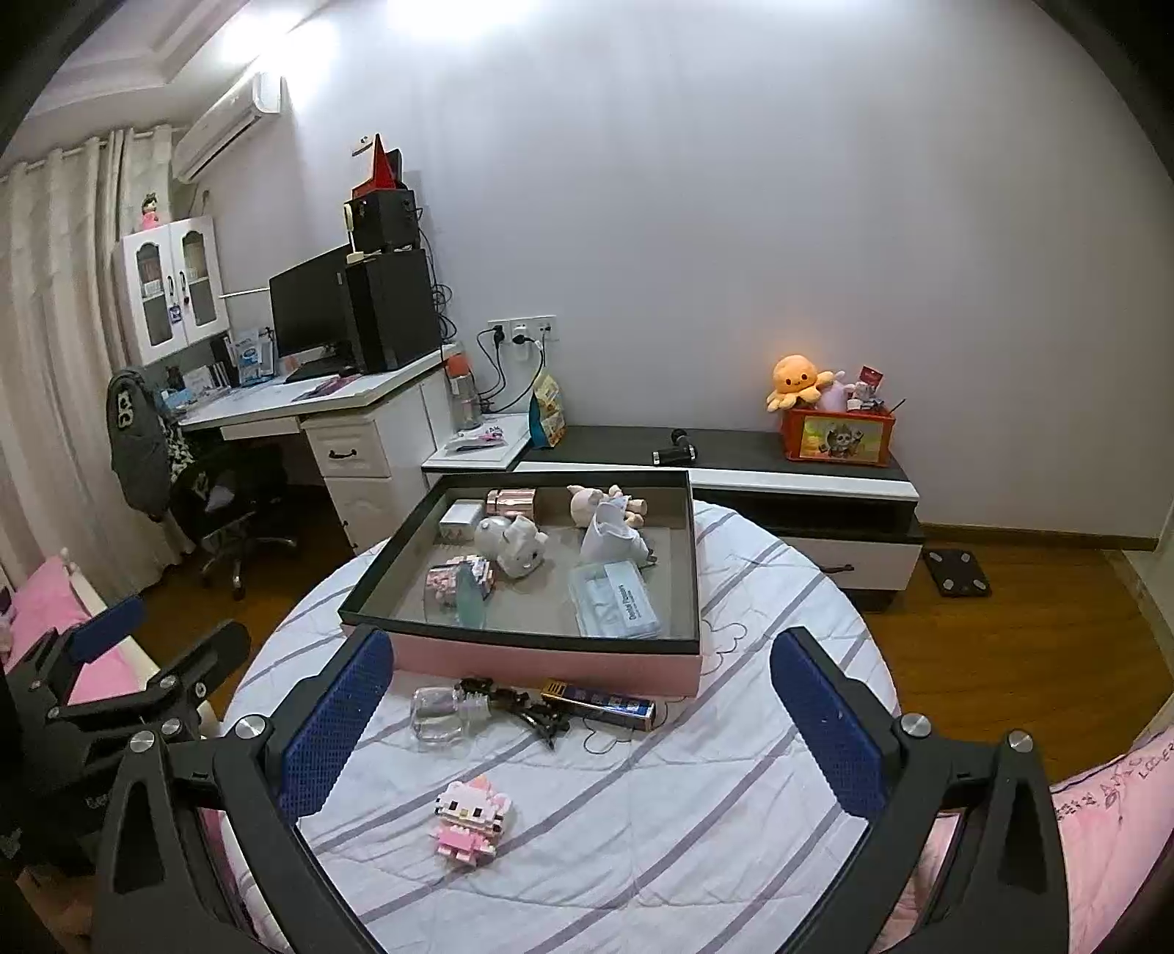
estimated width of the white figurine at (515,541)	69 mm
